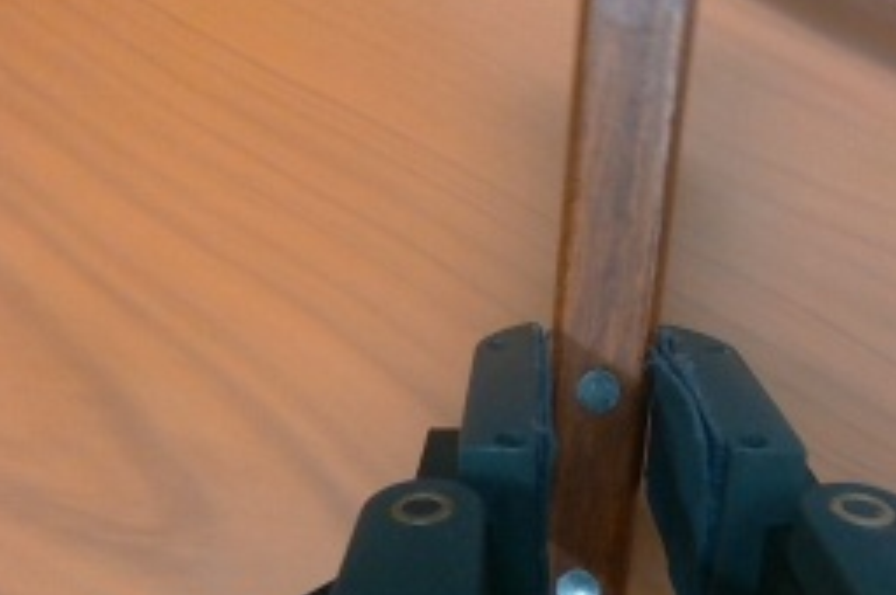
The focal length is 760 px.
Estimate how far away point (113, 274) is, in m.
0.15
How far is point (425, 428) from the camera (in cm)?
13.4
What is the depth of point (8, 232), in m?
0.15
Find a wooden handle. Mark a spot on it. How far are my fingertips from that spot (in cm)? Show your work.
Where the fingertips would meet: at (597, 432), depth ≈ 11.2 cm
Wooden handle: at (617, 15), depth ≈ 8.7 cm
Ahead = object depth - fingertip depth = 8.7 - 11.2 = -2.5 cm
Right of the fingertips ≈ 0.0 cm
Down from the fingertips ≈ -5.0 cm
Total distance = sqrt(ahead^2 + right^2 + down^2) = sqrt((-2.5)^2 + 0.0^2 + (-5.0)^2) = 5.6 cm
